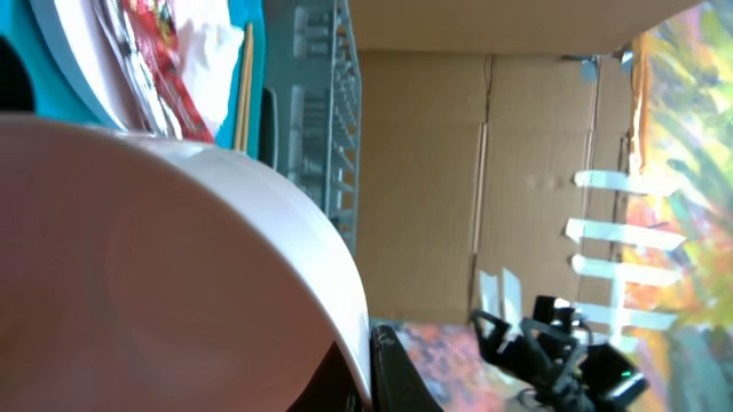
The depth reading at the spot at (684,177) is 109 cm.
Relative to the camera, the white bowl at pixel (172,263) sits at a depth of 12 cm.
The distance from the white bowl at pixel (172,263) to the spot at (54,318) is 4 cm.
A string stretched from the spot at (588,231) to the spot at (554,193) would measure 15 cm.
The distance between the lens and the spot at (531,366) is 48 cm.
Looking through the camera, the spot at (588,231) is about 109 cm away.
